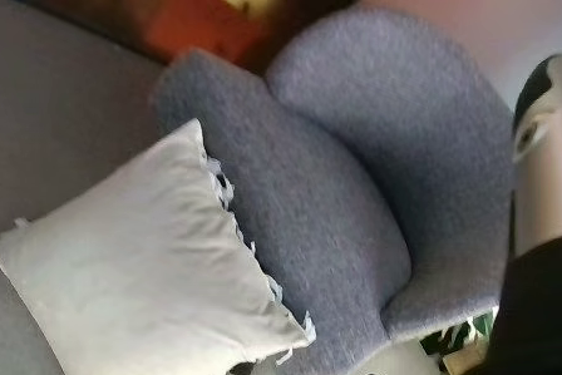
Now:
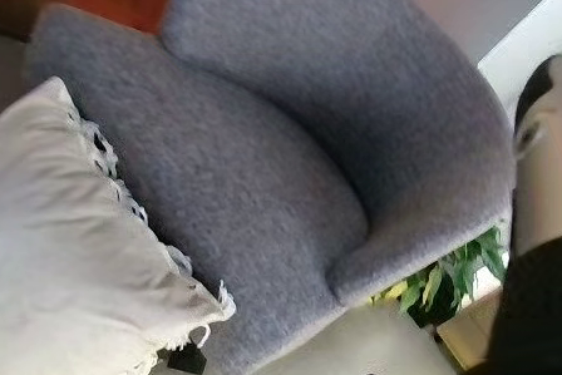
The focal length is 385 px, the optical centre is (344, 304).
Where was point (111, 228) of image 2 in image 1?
[232, 259]
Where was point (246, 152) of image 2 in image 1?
[329, 196]
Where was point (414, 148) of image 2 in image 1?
[462, 203]
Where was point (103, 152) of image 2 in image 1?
[224, 188]
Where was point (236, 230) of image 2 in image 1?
[321, 269]
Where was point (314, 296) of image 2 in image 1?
[372, 331]
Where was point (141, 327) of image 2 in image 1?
[245, 345]
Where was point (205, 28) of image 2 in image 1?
[308, 80]
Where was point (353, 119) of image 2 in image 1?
[411, 167]
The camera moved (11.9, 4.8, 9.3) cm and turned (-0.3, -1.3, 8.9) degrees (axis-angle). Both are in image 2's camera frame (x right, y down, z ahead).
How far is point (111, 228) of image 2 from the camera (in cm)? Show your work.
Same point in image 1: (232, 259)
Lens distortion: small
Corrected for the turn = (232, 259) rotated by (0.3, 1.3, -8.9) degrees = (236, 274)
Disparity in x = 236 − 111 = 125 px
Pixels from centre = 236 − 344 = -108 px
Depth = (focal length × move right − pixels from centre × move ahead) ÷ disparity = (385 × 11.9 − (-108) × 9.3) ÷ 125 = (4581.5 − (-1004.4)) ÷ 125 = 5585.9 ÷ 125 = 44.7 cm
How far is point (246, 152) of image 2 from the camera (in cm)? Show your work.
Same point in image 1: (329, 196)
Lens distortion: small
Corrected for the turn = (329, 196) rotated by (0.3, 1.3, -8.9) degrees = (321, 197)
Disparity in x = 321 − 246 = 75 px
Pixels from centre = 321 − 344 = -23 px
Depth = (focal length × move right − pixels from centre × move ahead) ÷ disparity = (385 × 11.9 − (-23) × 9.3) ÷ 75 = (4581.5 − (-213.9)) ÷ 75 = 4795.4 ÷ 75 = 63.9 cm
